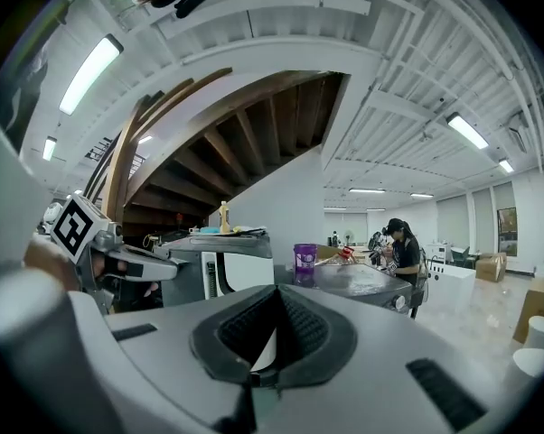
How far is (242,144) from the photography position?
1217mm

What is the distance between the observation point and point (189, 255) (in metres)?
0.627

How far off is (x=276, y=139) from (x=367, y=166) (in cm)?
241.9

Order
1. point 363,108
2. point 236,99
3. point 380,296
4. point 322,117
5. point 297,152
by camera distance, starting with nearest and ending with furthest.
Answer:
point 380,296 → point 236,99 → point 363,108 → point 322,117 → point 297,152

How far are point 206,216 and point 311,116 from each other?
1.973 metres

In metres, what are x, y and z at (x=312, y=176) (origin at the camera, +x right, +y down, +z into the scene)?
(0.612, -0.624, 1.999)

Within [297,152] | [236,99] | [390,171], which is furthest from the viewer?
[390,171]

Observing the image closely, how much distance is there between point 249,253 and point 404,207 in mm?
6357

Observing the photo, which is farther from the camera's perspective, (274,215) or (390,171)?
(390,171)

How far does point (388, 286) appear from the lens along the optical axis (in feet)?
1.607

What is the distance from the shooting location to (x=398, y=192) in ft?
11.873

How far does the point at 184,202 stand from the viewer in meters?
1.576

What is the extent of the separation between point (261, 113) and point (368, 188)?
4.259 meters

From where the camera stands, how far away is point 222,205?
0.892 meters

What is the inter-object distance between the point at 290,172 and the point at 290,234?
35.86 inches

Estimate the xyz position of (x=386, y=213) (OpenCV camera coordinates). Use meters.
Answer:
(4.464, -0.153, 4.403)

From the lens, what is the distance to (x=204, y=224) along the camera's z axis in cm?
204.8

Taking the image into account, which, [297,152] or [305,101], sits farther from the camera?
[297,152]

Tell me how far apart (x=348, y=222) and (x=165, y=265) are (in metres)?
5.841

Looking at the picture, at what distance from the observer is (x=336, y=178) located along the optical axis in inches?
139.19

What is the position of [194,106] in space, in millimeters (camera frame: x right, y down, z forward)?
(-592, -844, 799)

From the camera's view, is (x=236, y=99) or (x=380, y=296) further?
(x=236, y=99)

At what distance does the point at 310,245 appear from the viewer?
0.887 meters
